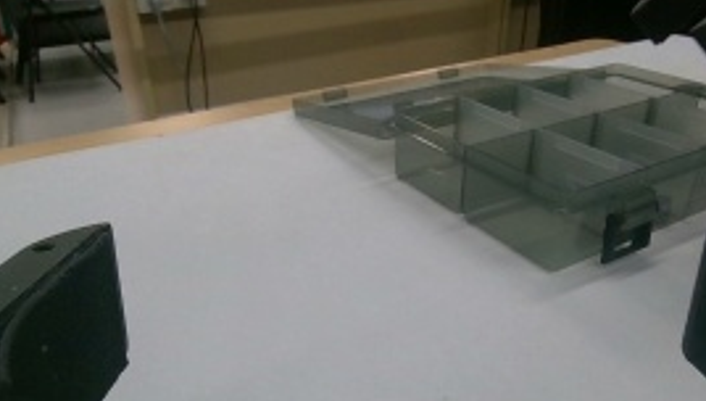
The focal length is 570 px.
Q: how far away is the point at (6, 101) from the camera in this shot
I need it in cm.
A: Around 293.6 cm.
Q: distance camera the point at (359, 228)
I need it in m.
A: Around 0.300 m.
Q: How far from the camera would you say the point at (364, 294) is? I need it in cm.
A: Around 24.8 cm.
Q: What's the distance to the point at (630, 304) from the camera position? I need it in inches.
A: Around 9.4 in.
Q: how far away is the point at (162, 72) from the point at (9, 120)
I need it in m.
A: Around 1.584 m.
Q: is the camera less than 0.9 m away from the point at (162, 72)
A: Nope.
